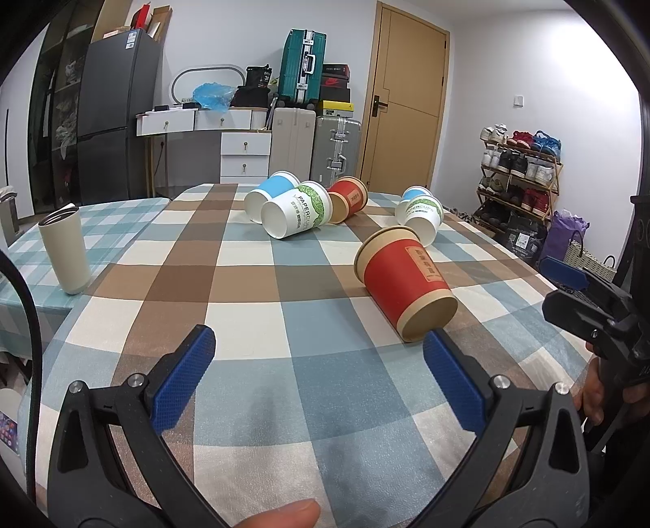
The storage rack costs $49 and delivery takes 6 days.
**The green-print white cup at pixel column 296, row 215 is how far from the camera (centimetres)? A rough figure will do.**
About 34 cm.

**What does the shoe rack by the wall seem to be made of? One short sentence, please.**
It seems to be made of wood.

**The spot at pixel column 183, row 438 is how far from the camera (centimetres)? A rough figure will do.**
About 10 cm.

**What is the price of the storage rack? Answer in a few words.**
It costs $49

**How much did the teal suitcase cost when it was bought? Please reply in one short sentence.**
The photo can't tell me what the suitcase cost.

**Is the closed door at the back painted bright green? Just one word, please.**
No

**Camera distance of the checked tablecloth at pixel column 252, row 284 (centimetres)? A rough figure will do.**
About 25 cm.

